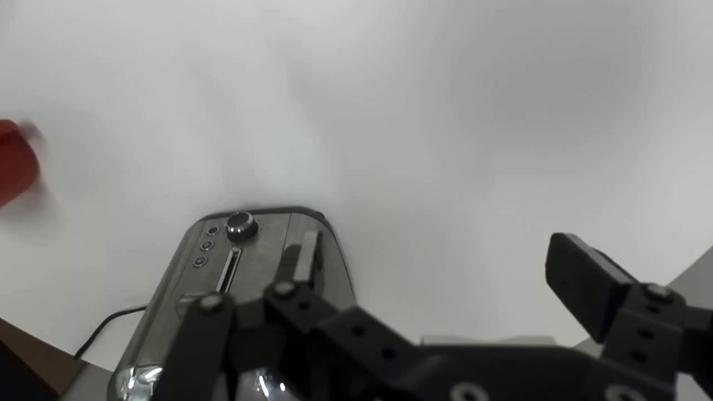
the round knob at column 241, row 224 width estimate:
2.5 cm.
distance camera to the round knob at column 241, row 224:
33.8 cm.
